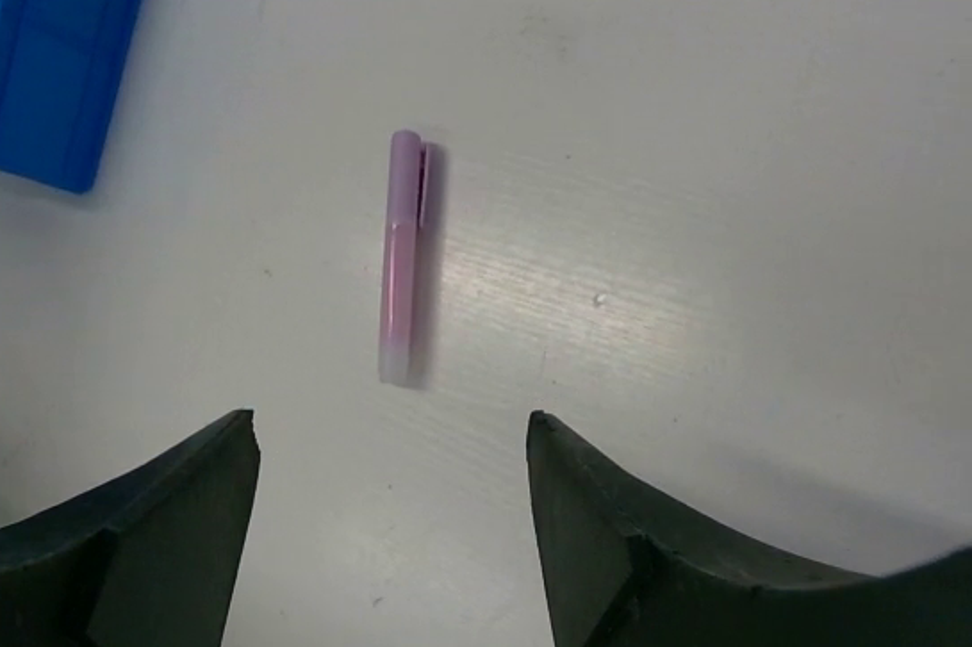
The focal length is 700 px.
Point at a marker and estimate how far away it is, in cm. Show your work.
Location: (407, 148)
Opposite edges: (394, 384), (411, 133)
Apparent size = sqrt((411 - 394)^2 + (384 - 133)^2) = 252 px
Real size ≈ 11.5 cm
Depth = focal length * real size / apparent size = 700 * 11.5 / 252 = 31.9 cm
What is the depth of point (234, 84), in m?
0.40
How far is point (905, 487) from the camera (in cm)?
24.0
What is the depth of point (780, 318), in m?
0.26
